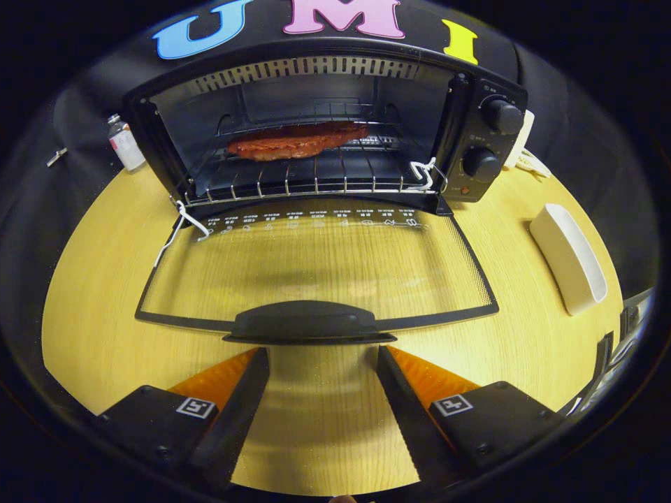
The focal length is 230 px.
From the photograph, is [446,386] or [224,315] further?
[224,315]

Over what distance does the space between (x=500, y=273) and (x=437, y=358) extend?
11.9cm

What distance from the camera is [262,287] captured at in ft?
0.594

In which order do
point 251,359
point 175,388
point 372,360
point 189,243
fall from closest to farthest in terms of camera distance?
point 175,388 → point 251,359 → point 372,360 → point 189,243

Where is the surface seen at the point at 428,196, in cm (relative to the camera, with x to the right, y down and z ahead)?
(9.3, -6.3, 21.0)

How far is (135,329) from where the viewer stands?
0.149 meters

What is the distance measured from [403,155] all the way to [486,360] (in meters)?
0.258

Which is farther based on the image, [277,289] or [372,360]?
[277,289]

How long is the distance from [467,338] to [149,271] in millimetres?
320

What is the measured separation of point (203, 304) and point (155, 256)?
0.108 m

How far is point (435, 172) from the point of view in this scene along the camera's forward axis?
0.609 ft

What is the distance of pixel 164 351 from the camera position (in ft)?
0.460

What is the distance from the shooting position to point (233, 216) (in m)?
0.232

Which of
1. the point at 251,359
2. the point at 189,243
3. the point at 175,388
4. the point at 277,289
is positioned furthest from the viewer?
the point at 189,243

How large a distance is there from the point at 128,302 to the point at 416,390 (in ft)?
0.907

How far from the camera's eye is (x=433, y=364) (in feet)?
0.364

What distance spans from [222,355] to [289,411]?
0.071 metres

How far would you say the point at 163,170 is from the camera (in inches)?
6.28

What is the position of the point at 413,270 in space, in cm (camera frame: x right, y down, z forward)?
(6.7, 1.8, 18.7)

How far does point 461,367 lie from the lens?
13.5cm

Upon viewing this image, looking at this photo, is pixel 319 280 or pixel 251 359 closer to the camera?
pixel 251 359

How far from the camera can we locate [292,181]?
0.672 feet

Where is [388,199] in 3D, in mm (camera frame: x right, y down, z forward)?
(51, -58, 212)
